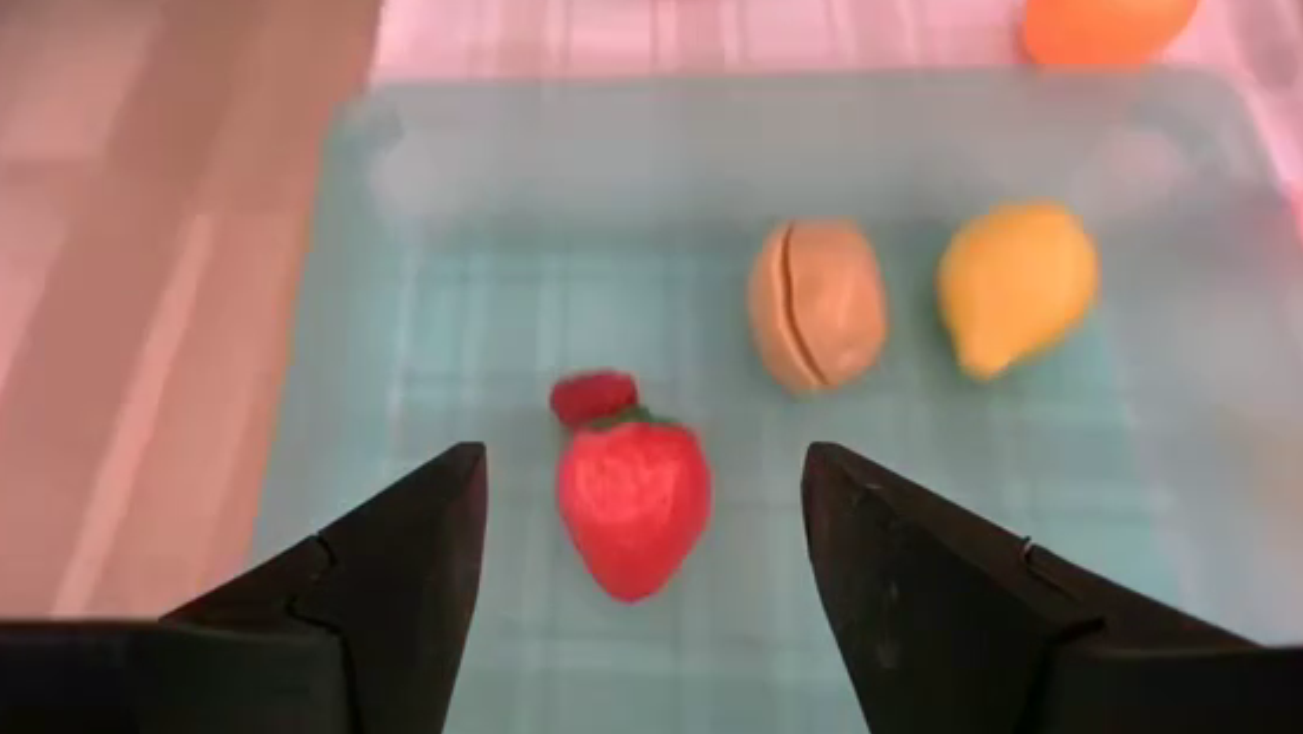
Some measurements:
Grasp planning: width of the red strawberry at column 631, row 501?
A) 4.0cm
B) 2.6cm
A)
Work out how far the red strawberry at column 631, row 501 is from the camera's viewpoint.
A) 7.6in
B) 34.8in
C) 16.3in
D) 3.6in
A)
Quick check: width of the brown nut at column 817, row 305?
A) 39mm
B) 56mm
A)
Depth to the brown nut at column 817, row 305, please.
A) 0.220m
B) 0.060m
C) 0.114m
A)
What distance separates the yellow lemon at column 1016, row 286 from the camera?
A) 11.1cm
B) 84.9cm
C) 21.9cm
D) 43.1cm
C)
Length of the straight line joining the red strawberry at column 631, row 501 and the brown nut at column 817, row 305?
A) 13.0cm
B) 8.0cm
B)
